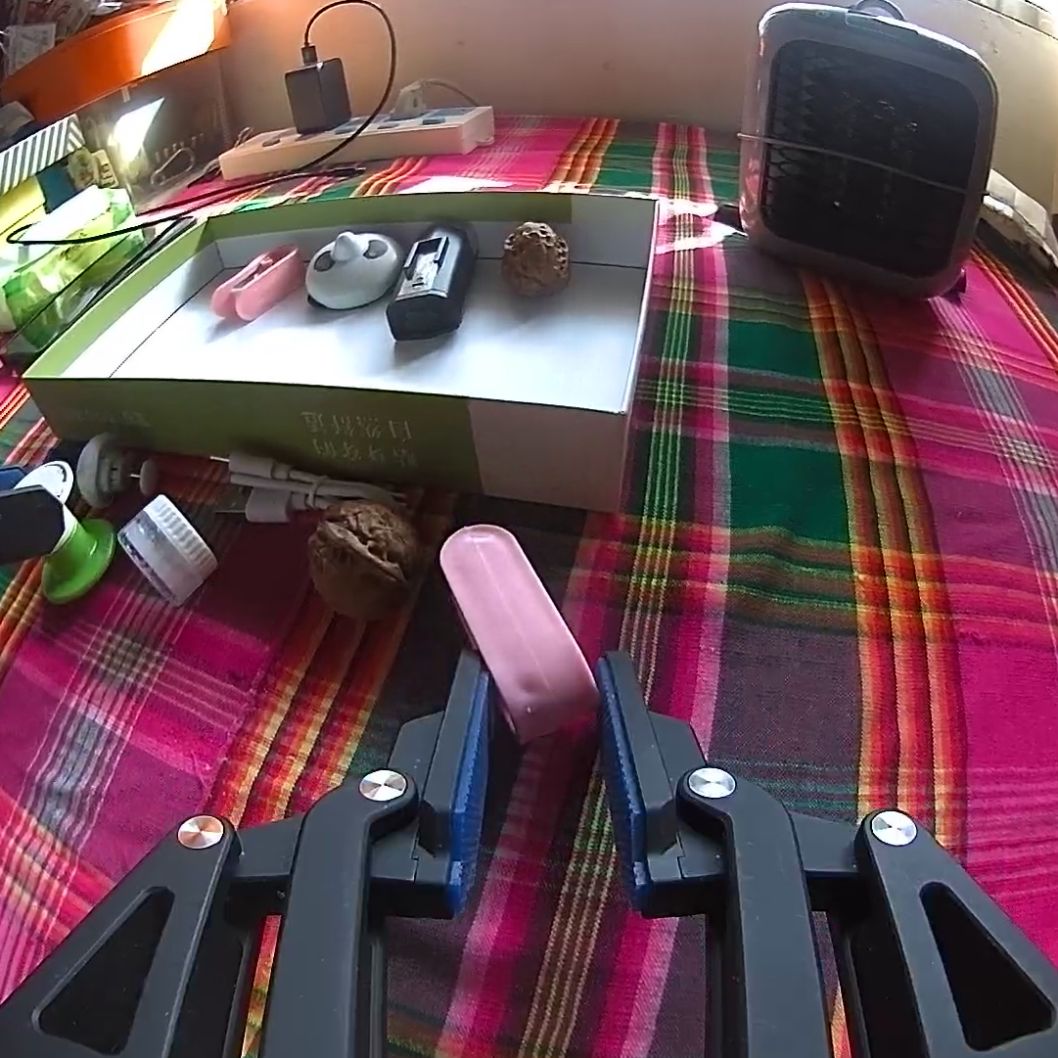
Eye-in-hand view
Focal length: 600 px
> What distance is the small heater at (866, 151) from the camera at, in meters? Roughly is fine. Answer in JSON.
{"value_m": 0.19}
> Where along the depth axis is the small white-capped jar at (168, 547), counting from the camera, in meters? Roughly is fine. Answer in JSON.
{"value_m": 0.14}
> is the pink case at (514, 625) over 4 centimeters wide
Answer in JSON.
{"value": false}
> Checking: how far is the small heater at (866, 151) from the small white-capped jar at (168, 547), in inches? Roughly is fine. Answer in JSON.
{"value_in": 11}
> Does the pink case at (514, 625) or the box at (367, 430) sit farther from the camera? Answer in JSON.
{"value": "box"}
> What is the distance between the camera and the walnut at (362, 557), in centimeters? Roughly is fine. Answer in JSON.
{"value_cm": 13}
